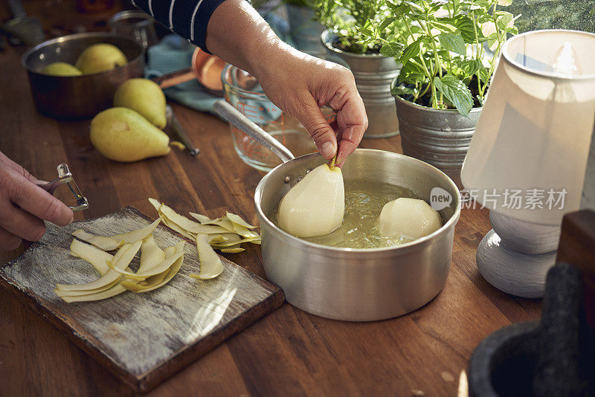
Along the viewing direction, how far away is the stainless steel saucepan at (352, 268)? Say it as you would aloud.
Thirty-two inches.
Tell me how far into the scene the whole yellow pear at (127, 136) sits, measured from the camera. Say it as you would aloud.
Forty-four inches.
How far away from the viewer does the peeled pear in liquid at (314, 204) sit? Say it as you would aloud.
Thirty-five inches.
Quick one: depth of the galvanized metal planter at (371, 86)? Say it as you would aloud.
Forty-five inches.
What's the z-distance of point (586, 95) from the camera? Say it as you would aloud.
Thirty inches.
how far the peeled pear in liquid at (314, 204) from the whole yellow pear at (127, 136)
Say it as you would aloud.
Fourteen inches.
